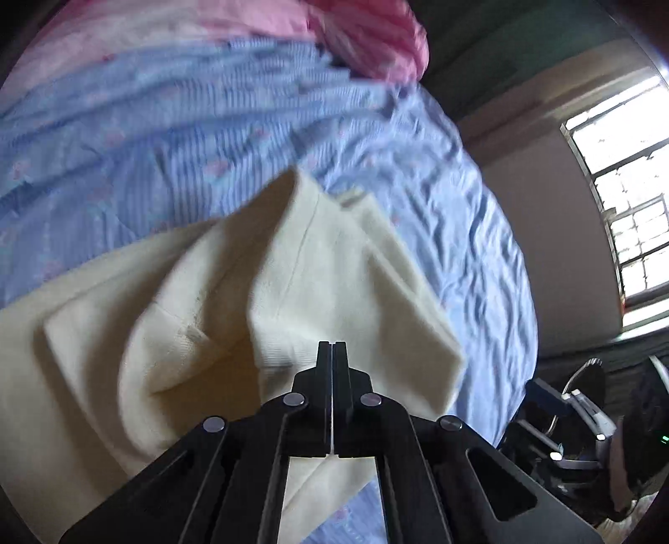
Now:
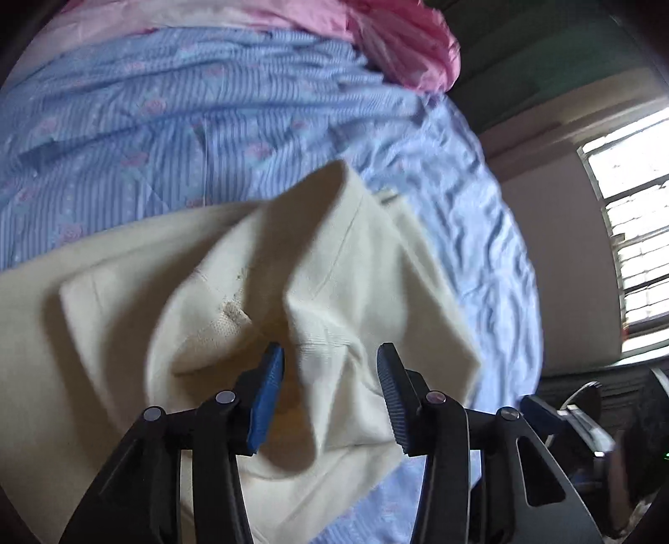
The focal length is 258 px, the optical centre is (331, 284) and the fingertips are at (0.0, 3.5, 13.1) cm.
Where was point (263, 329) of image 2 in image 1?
[228, 347]
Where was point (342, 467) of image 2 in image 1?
[323, 471]
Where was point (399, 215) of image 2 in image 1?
[364, 215]
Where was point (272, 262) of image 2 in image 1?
[229, 280]
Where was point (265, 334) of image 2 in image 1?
[230, 351]
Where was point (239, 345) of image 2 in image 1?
[204, 363]
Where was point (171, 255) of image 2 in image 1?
[136, 283]
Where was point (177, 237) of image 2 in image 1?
[139, 266]
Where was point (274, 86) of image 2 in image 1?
[230, 100]
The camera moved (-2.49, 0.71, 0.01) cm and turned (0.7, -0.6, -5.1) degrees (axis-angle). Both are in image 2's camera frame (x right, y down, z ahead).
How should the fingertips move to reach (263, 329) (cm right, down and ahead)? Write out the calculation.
Match in image 1: (228, 347)
Lens distortion: too large to triangulate
Estimated depth ≈ 12.9 cm
Right of the camera ≈ -3.5 cm
Down from the camera ≈ 2.4 cm
From the fingertips = (right, down, depth) − fingertips = (-3.5, 2.4, 12.9) − (0.0, 3.5, 13.1) = (-3.5, -1.1, -0.2) cm
Would closing now pinch that exact spot? maybe
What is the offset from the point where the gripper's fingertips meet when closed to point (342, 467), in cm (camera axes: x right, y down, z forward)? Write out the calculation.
Match in image 1: (323, 471)
Lens distortion: too large to triangulate
Estimated depth ≈ 16.5 cm
Right of the camera ≈ 0.9 cm
Down from the camera ≈ 14.4 cm
From the fingertips = (right, down, depth) − fingertips = (0.9, 14.4, 16.5) − (0.0, 3.5, 13.1) = (0.9, 10.9, 3.4) cm
Would closing now pinch that exact spot? no
